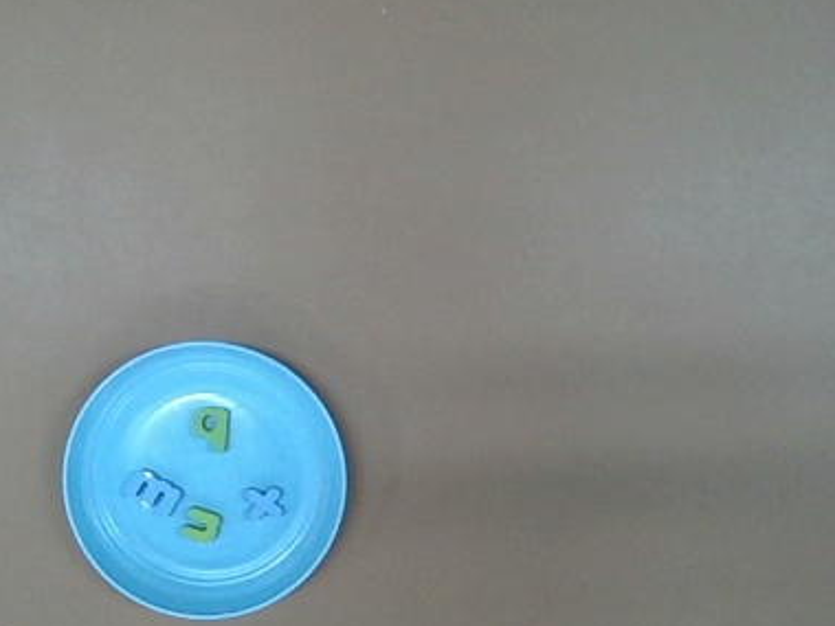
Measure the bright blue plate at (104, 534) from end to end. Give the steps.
True span ≈ 20.2 cm
Edges: (62, 481), (348, 481)
Apparent span = 348 - 62 = 286 px
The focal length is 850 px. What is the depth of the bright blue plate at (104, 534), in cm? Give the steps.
Depth = focal length × true span / apparent span = 850 × 20.2 / 286 = 60.0 cm
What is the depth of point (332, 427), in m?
0.594
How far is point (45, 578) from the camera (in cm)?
62.7
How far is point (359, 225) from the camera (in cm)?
61.0
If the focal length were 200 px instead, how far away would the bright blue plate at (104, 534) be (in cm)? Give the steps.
Depth = focal length × true span / apparent span = 200 × 20.2 / 286 = 14.1 cm
